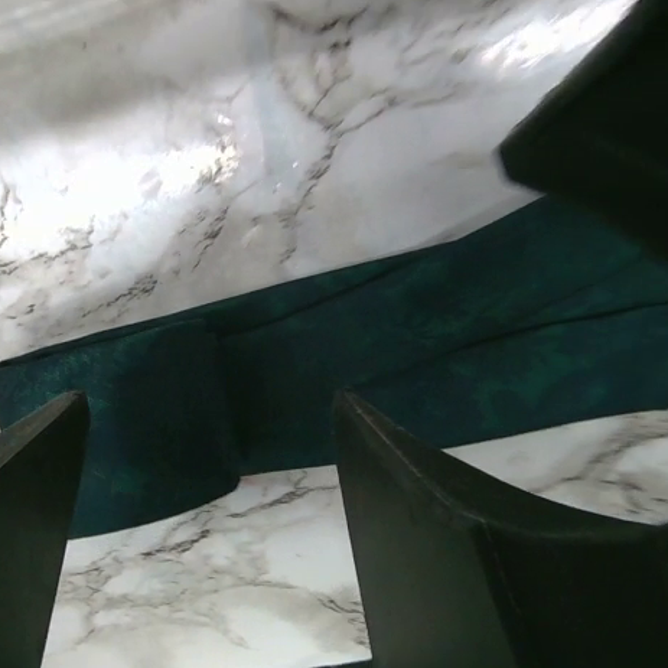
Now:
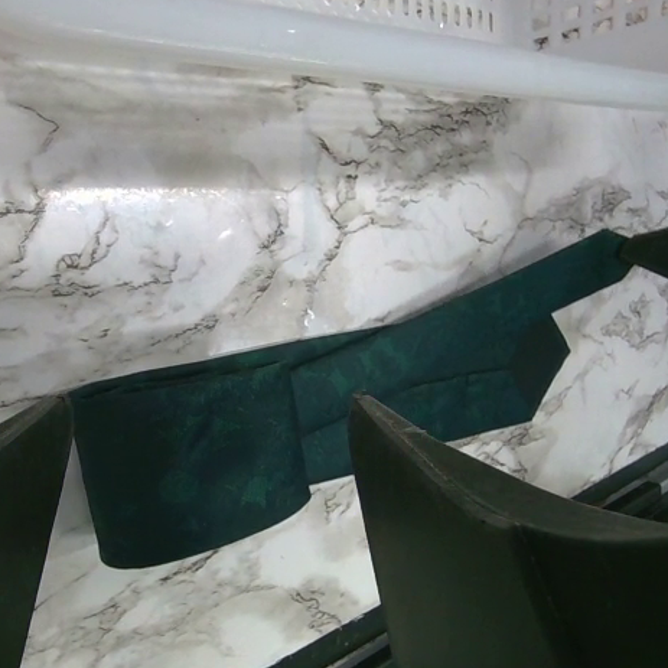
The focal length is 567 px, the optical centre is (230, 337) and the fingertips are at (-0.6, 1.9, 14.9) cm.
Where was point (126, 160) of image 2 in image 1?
[14, 122]
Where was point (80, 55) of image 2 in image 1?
out of view
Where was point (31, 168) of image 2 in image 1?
out of view
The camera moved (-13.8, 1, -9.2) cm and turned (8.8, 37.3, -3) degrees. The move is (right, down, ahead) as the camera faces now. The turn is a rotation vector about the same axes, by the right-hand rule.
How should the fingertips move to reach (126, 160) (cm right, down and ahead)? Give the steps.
Match in image 1: (14, 122)
Lens distortion: small
With the camera's turn undone = (14, 122) rotated by (-8.8, -37.3, 3) degrees = (-607, 75)
Parallax in x = -607 - 126 = -733 px
Pixels from centre = -607 - 230 = -837 px
Depth = (focal length * move right - pixels from centre * move ahead) / parallax = (567 * (-13.8) - (-837) * (-9.2)) / (-733) = (-7824.6 - 7700.4) / (-733) = -15525 / (-733) = 21.2 cm
Right of the camera = (x - centre x) * depth / focal length = (126 - 230) * 21.2 / 567 = -3.9 cm
Down from the camera = (y - centre y) * depth / focal length = (160 - 337) * 21.2 / 567 = -6.6 cm
Offset = (right, down, depth) - fingertips = (-3.9, -6.6, 21.2) - (-0.6, 1.9, 14.9) = (-3.3, -8.5, 6.3) cm
Between the fingers? no
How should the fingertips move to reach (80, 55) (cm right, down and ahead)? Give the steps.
Match in image 1: out of view, so can't triangulate
Estimated depth: about 19.9 cm
Right of the camera = (x - centre x) * depth / focal length = (80 - 230) * 19.9 / 567 = -5.3 cm
Down from the camera = (y - centre y) * depth / focal length = (55 - 337) * 19.9 / 567 = -9.9 cm
Offset = (right, down, depth) - fingertips = (-5.3, -9.9, 19.9) - (-0.6, 1.9, 14.9) = (-4.7, -11.8, 5.0) cm
Between the fingers? no
